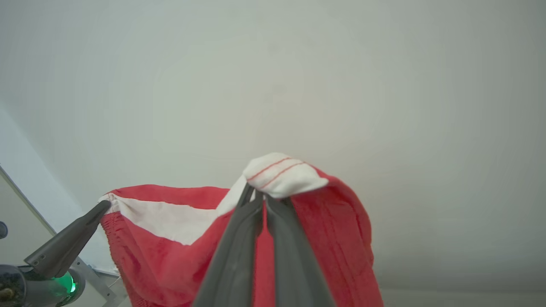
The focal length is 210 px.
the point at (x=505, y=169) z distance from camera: 0.307 meters
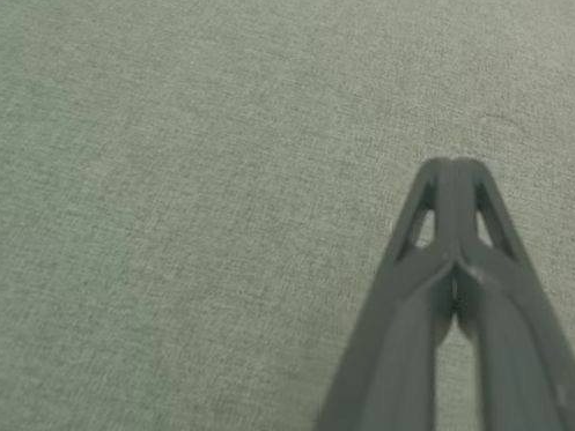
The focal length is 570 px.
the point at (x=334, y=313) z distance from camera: 0.178 meters
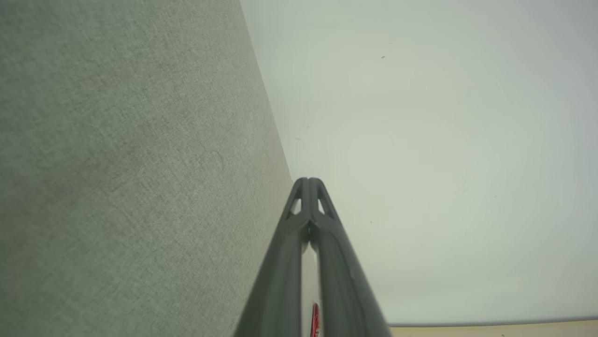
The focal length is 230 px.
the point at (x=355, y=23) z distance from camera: 0.490 meters
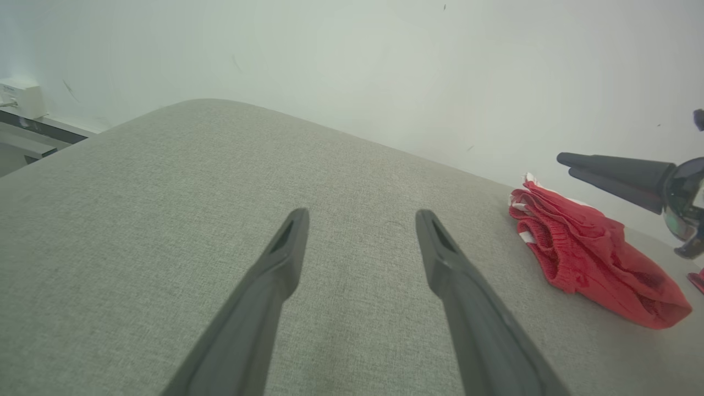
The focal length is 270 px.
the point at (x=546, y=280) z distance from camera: 0.274 meters
